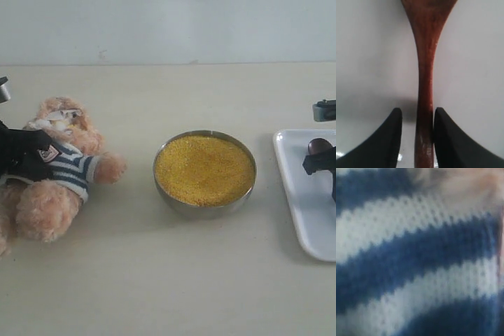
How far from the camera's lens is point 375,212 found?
78mm

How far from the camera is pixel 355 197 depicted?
0.078 metres

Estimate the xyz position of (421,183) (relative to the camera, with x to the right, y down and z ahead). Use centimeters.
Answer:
(0.0, -1.6, 7.9)

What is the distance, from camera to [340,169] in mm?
79

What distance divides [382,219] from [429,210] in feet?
0.036

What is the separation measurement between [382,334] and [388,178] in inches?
1.37

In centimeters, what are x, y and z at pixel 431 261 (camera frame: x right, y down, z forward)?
(0.3, 0.2, 8.1)

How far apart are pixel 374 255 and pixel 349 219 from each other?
1.0 centimetres

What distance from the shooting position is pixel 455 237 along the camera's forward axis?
0.265ft

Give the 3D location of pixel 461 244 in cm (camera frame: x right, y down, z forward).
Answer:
(1.0, -0.2, 8.1)

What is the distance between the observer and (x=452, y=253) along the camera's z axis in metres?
0.081

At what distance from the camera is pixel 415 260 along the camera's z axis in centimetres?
8.0

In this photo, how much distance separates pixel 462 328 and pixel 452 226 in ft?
0.076

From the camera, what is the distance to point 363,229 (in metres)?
0.078

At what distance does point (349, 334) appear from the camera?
3.10 inches

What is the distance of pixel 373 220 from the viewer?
78 mm

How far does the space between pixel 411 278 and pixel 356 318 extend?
1.5 centimetres
